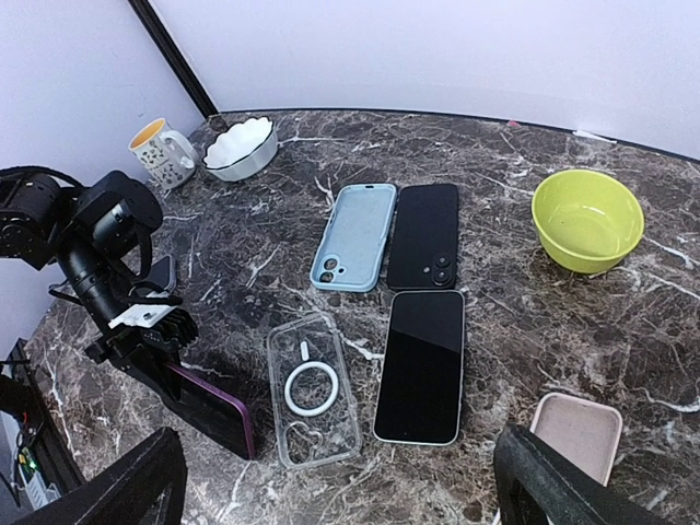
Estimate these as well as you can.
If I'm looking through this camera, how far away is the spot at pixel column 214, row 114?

34.8 inches.

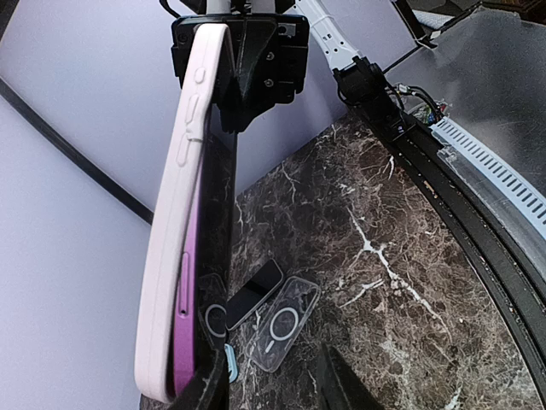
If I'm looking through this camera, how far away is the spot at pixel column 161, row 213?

3.5 inches.

